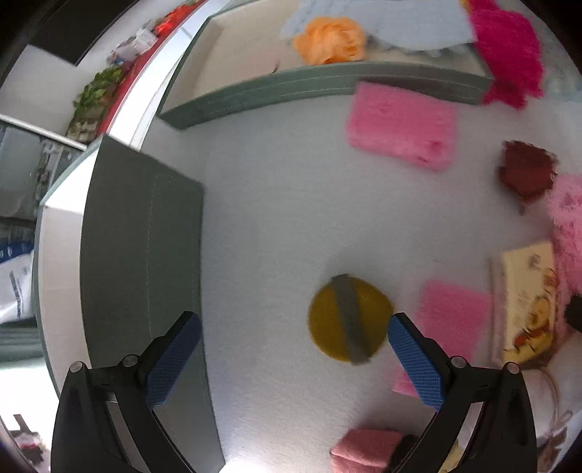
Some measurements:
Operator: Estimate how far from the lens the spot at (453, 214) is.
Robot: about 15.5 cm
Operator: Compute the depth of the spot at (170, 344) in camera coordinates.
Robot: about 7.7 cm
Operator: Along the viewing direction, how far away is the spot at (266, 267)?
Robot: about 20.2 cm
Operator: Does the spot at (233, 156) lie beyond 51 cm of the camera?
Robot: no
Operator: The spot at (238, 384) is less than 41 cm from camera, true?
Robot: yes
